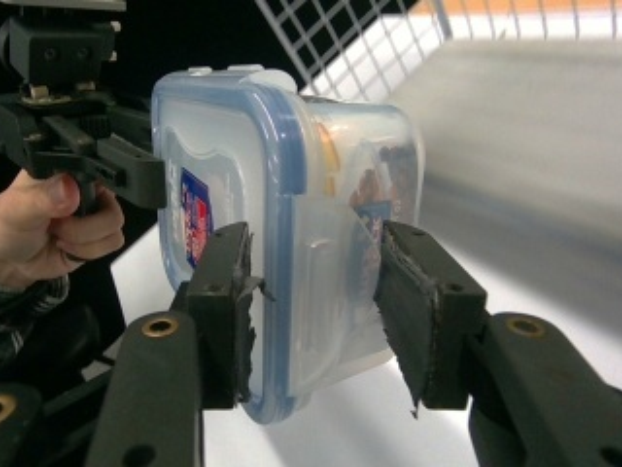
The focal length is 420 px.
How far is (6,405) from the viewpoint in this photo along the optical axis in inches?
2.08

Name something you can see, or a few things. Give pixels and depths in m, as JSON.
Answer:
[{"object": "container", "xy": [257, 146], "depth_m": 0.097}]

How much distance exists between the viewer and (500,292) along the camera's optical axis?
0.257 m

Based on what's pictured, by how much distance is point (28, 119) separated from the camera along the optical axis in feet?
0.679

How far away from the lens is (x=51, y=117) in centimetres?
22.0

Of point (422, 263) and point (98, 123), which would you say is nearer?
point (422, 263)

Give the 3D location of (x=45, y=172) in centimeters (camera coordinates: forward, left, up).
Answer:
(20.3, 13.4, 3.1)

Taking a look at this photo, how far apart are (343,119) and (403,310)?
0.048 m

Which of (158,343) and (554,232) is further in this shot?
(554,232)

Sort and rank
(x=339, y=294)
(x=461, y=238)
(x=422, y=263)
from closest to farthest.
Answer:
1. (x=422, y=263)
2. (x=339, y=294)
3. (x=461, y=238)

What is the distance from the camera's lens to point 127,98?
25.9 cm

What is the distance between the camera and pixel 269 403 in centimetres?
10.8

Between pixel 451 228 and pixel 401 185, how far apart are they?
202 millimetres

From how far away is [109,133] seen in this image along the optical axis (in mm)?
243

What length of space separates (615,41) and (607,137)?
0.319ft

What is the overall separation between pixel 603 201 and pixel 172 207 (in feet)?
0.761

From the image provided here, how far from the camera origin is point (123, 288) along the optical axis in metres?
0.479

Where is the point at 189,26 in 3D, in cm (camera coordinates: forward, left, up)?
(90.3, 26.7, 45.3)
